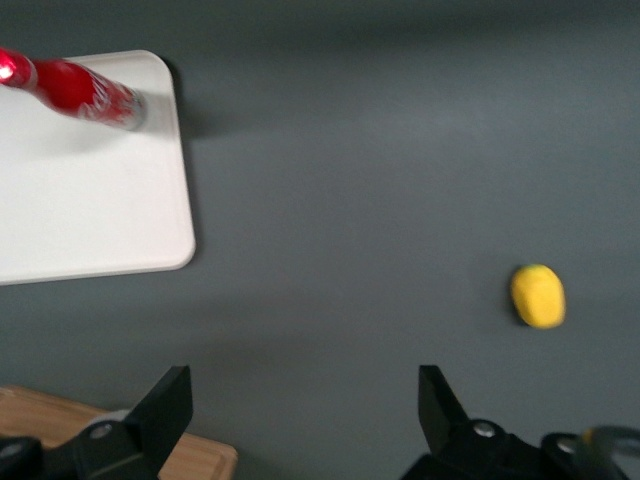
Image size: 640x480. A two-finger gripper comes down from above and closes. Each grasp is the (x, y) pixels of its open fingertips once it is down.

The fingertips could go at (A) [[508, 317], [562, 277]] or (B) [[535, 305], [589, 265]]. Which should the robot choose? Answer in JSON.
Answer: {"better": "A", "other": "finger_hits_object"}

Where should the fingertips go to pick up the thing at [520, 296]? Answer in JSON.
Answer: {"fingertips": [[502, 301], [562, 284]]}

